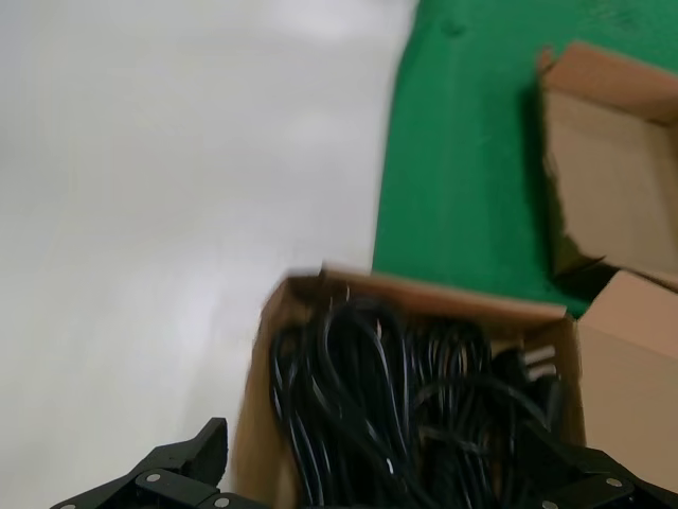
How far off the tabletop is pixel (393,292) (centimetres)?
~5.0cm
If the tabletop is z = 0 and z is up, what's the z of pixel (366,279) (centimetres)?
~5.9cm
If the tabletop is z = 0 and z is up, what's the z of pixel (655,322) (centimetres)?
~4.2cm
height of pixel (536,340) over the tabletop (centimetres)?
~2.1cm
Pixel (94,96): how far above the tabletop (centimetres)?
~0.0cm
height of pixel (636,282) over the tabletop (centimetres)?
~6.1cm
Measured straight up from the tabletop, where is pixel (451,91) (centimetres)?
~0.0cm
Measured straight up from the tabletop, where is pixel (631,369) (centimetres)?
~3.7cm
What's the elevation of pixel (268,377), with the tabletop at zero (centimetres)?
~2.6cm
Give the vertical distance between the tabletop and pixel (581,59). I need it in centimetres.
~4.4cm
